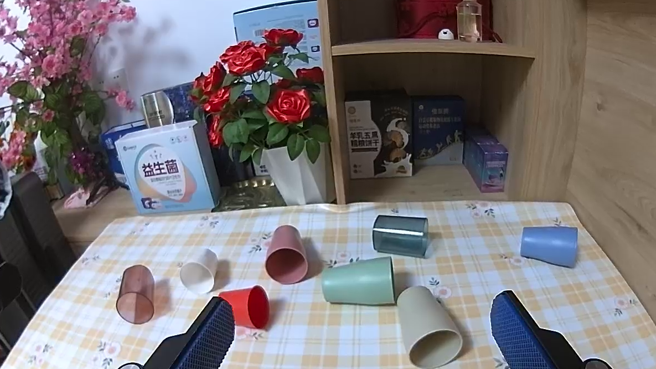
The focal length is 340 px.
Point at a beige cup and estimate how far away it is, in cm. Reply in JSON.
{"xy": [434, 343], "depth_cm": 43.1}
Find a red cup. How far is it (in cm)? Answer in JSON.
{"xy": [249, 305], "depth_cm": 46.1}
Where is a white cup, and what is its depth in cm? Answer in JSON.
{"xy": [197, 275], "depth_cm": 55.0}
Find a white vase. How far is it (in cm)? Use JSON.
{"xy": [301, 183], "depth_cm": 75.2}
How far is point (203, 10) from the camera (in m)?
0.855
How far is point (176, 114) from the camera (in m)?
0.851
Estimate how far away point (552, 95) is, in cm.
61.7
